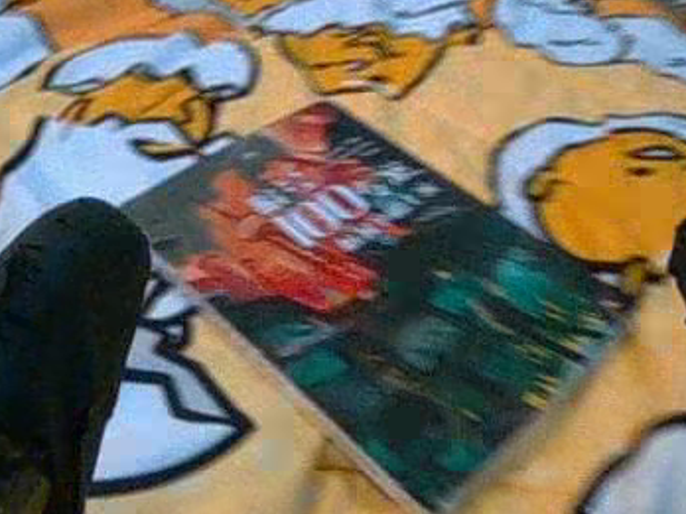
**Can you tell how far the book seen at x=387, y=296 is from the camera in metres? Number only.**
0.34

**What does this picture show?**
A dark book with a red patch and green areas on its cover lies on a yellowish cloth printed with cartoon figures, with dark gripper fingers at the edges.

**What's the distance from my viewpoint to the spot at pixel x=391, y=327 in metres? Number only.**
0.32

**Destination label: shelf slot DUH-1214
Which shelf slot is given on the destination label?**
DUH-1214

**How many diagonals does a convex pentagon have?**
A convex pentagon has five diagonals.

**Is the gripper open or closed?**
It is open.

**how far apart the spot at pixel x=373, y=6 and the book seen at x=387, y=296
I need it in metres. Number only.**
0.37

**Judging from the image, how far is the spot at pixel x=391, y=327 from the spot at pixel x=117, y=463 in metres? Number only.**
0.11

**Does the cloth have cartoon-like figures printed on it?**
Yes, the cloth is printed with cartoon-like figures.

